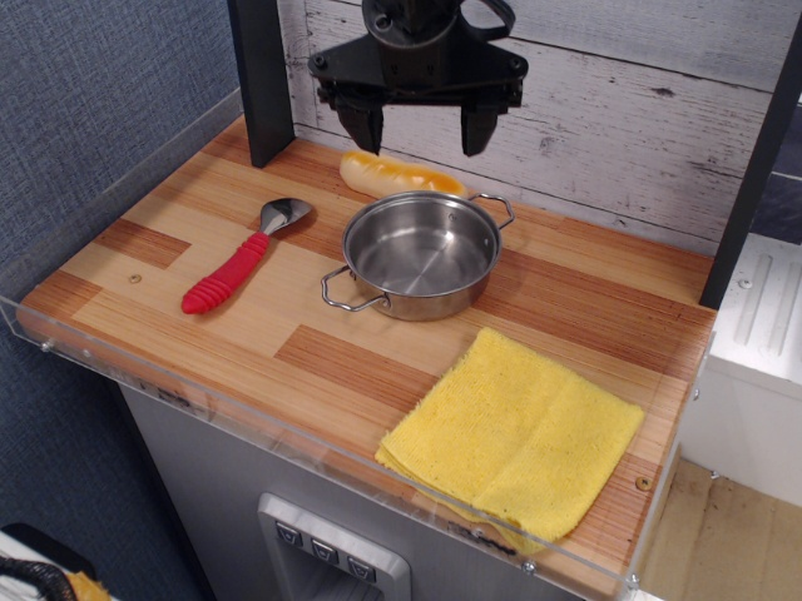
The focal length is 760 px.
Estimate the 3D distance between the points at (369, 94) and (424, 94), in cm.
3.3
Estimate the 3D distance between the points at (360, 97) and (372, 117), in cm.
2.3
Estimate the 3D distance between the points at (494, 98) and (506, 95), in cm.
0.8
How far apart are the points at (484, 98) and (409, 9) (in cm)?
8.2
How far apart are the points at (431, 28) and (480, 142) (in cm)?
9.6
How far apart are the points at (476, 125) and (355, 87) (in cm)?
6.2
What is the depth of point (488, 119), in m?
0.367
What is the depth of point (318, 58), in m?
0.358
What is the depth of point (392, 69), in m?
0.337
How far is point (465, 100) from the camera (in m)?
0.370
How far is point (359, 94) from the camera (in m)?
0.370
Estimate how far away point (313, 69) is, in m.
0.356
